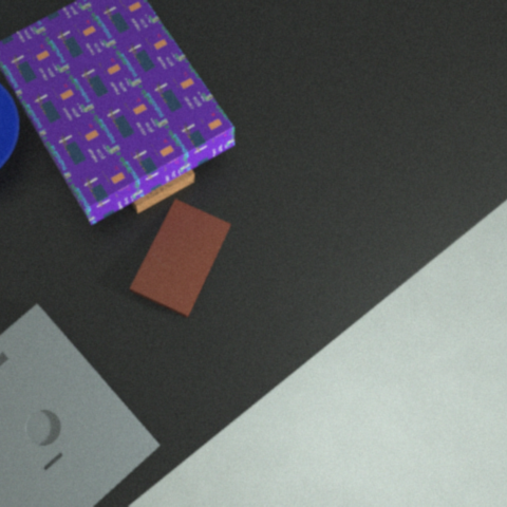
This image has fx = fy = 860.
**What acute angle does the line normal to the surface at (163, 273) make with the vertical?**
9°

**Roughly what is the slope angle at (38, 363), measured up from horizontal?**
0°

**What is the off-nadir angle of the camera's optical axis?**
13°

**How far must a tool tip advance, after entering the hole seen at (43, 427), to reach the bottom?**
0.005 metres

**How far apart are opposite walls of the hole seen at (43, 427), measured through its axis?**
0.037 metres

